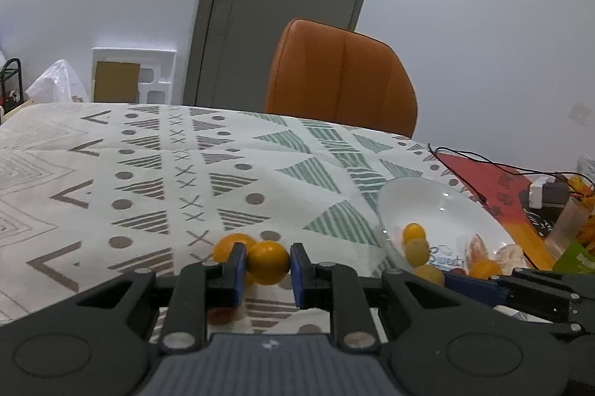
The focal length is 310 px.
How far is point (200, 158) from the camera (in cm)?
33.3
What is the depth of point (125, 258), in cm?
20.2
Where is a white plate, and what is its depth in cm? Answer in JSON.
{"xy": [451, 218], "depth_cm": 33.6}
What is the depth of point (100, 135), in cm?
33.5
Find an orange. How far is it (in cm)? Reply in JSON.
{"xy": [267, 264], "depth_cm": 14.4}
